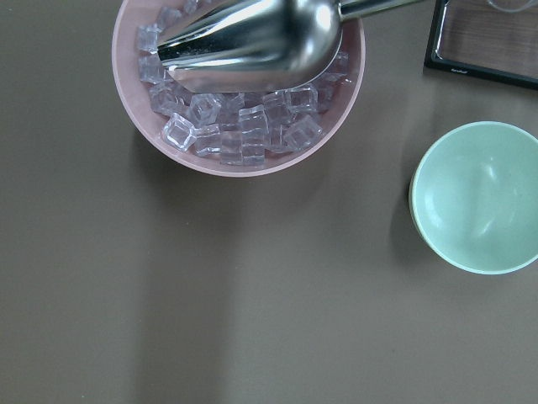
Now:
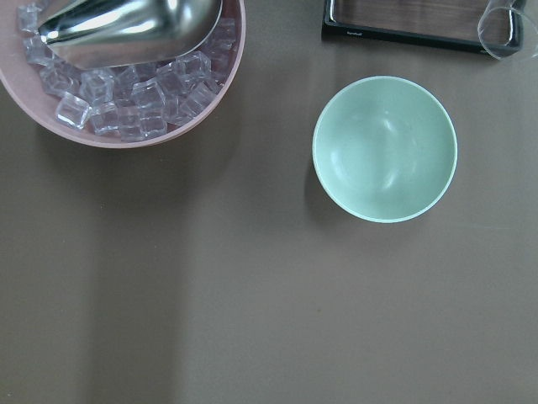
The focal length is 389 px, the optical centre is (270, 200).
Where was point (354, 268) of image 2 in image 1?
[434, 313]
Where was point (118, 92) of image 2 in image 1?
[223, 116]
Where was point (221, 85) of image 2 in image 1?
[325, 117]
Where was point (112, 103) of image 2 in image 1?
[216, 127]
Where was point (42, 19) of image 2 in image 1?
[162, 40]
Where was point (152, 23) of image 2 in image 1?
[272, 54]
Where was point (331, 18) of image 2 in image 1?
[437, 54]
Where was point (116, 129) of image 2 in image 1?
[216, 151]
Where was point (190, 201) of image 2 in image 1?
[274, 226]
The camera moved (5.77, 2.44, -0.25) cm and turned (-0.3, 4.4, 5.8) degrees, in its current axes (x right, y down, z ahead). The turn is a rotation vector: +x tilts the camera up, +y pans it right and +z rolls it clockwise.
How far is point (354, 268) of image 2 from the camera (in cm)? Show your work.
Same point in image 1: (434, 313)
Lens distortion: small
Without the rotation = (434, 313) rotated by (0.3, -4.4, -5.8) degrees = (410, 292)
Disparity in x = 410 - 354 = 56 px
Pixels from centre = 410 - 270 = 140 px
Depth = (focal length · move right - pixels from centre · move ahead) / disparity = (389 · 5.77 - 140 · (-0.25)) / 56 = (2244.53 - (-35)) / 56 = 2279.53 / 56 = 40.7 cm
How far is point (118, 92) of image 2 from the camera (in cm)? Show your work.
Same point in image 1: (223, 116)
Lens distortion: small
Without the rotation = (223, 116) rotated by (0.3, -4.4, -5.8) degrees = (184, 120)
Disparity in x = 184 - 118 = 66 px
Pixels from centre = 184 - 270 = -86 px
Depth = (focal length · move right - pixels from centre · move ahead) / disparity = (389 · 5.77 - (-86) · (-0.25)) / 66 = (2244.53 - 21.5) / 66 = 2223.03 / 66 = 33.7 cm
